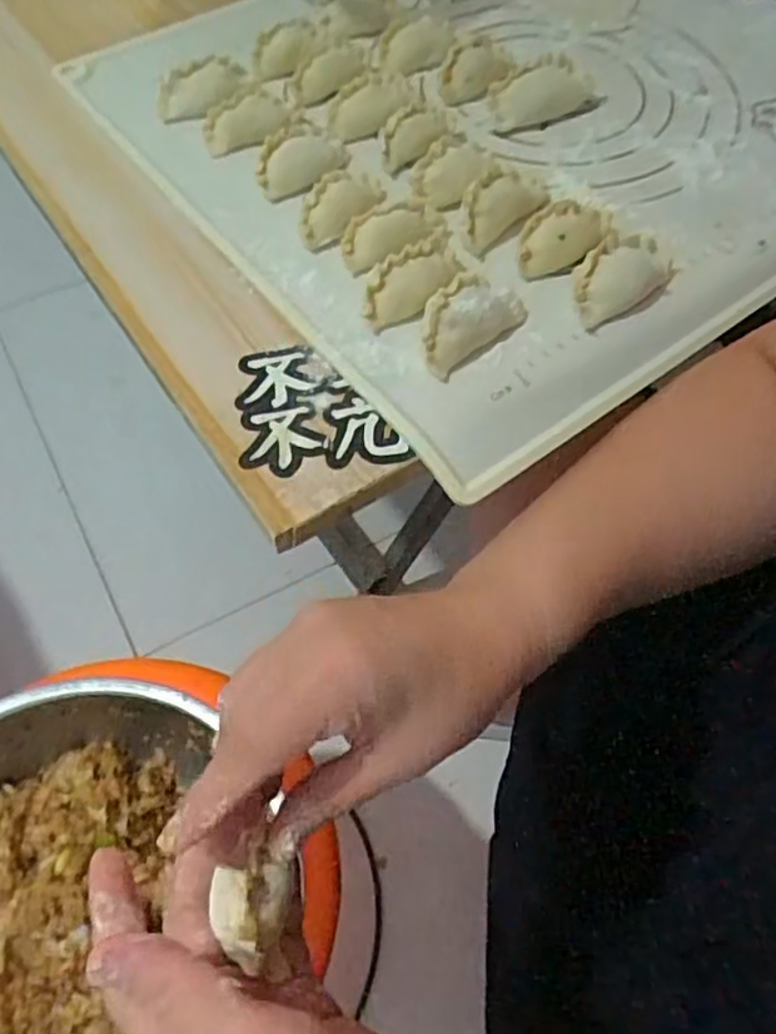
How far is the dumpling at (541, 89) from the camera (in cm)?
44.8
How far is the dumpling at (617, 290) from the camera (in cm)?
36.8
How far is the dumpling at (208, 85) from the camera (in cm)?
46.0
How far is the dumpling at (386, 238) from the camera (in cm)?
38.4
